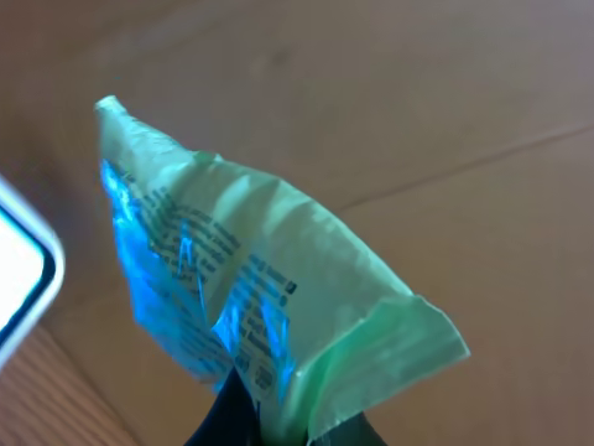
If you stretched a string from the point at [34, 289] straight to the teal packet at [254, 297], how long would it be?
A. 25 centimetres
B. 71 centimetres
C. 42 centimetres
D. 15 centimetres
D. 15 centimetres
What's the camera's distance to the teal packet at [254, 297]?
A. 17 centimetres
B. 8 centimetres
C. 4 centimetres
B. 8 centimetres
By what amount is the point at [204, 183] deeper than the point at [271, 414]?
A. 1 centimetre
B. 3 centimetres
B. 3 centimetres
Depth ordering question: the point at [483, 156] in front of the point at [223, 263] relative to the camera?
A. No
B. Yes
A. No
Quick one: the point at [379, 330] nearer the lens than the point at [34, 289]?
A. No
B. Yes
B. Yes
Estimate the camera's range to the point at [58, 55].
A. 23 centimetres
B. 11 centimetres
A. 23 centimetres
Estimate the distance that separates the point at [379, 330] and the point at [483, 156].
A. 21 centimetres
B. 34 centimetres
A. 21 centimetres
